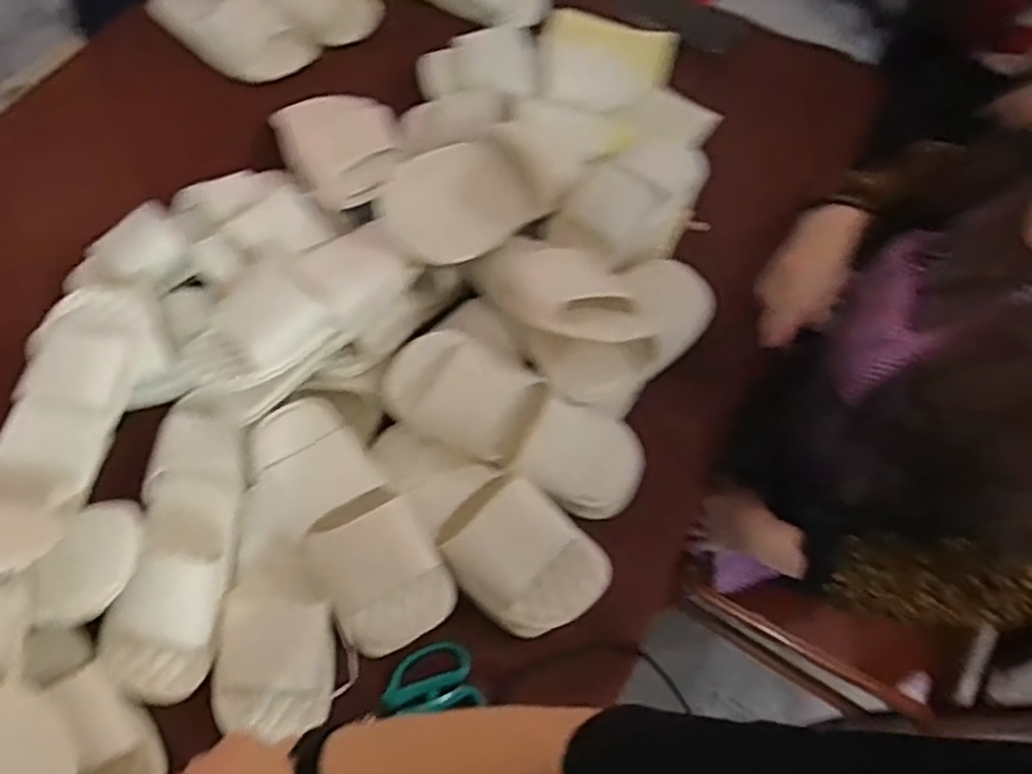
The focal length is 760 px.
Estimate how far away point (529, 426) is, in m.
0.725
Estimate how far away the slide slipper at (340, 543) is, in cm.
71.9
